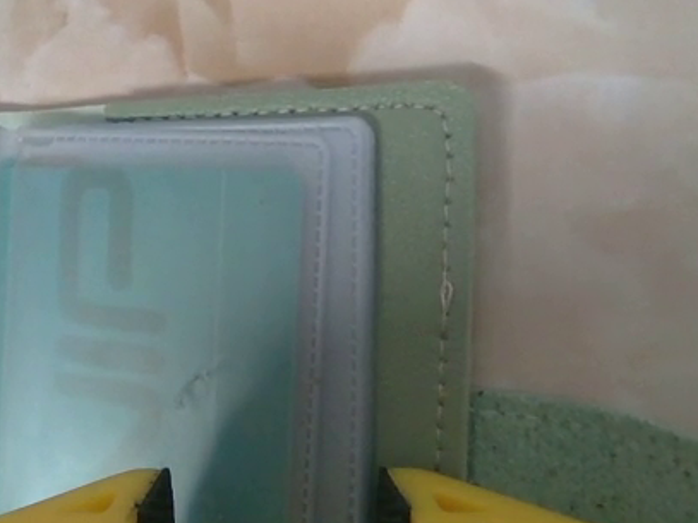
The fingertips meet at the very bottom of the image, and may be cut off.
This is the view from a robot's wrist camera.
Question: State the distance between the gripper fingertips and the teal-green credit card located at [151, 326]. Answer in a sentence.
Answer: The gap from the gripper tips to the teal-green credit card located at [151, 326] is around 0.031 m.

